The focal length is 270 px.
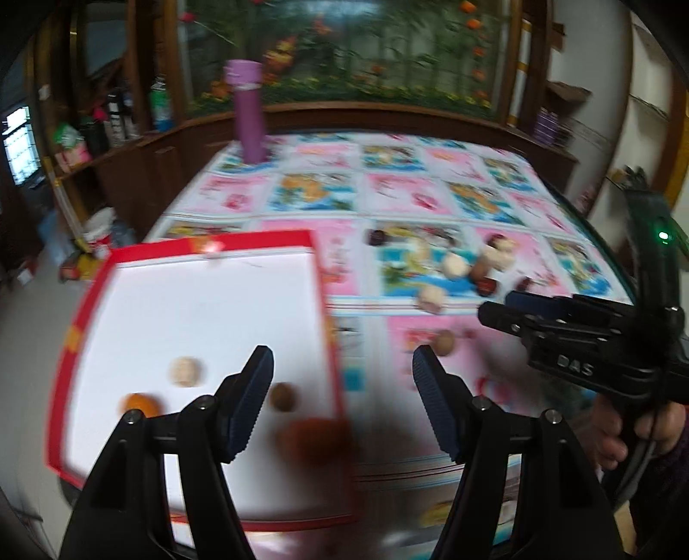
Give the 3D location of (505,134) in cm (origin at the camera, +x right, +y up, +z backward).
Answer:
(92.4, 84.5, -110.4)

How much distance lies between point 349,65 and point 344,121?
321 mm

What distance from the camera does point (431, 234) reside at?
318 mm

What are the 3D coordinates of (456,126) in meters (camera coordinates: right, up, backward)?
(0.601, 0.820, -1.110)

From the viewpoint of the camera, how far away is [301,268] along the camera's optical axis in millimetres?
268

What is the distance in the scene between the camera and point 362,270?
0.899ft

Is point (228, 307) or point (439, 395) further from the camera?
point (228, 307)

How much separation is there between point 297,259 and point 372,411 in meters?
0.17

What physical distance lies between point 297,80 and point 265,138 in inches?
36.19

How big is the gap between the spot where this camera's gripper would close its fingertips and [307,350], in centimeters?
8.1

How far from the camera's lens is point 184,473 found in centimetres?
4.3

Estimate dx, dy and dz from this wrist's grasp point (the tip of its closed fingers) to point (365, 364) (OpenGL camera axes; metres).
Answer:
(0.019, -0.029, -0.072)

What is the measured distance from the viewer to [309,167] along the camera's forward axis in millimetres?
453

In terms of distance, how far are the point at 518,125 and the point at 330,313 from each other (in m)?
1.79

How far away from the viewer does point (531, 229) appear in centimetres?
34.9

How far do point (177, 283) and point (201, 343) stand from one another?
0.09 m

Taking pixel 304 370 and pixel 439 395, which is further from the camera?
pixel 304 370

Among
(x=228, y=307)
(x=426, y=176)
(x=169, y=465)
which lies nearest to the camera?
(x=169, y=465)

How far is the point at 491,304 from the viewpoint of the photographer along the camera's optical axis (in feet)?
0.56

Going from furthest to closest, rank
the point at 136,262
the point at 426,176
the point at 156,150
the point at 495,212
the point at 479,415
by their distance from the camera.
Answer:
1. the point at 156,150
2. the point at 426,176
3. the point at 495,212
4. the point at 136,262
5. the point at 479,415

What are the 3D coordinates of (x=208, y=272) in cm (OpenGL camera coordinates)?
(-14.1, 1.3, -25.6)

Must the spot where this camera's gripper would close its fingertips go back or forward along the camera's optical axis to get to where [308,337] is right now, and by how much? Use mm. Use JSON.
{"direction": "forward", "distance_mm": 83}

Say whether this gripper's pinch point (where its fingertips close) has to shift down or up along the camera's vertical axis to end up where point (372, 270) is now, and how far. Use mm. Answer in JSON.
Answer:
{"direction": "up", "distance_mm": 49}

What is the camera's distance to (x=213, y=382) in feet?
0.58

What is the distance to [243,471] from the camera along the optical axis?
0.13 m

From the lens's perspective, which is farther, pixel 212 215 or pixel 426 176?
pixel 426 176

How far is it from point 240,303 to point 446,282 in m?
0.21
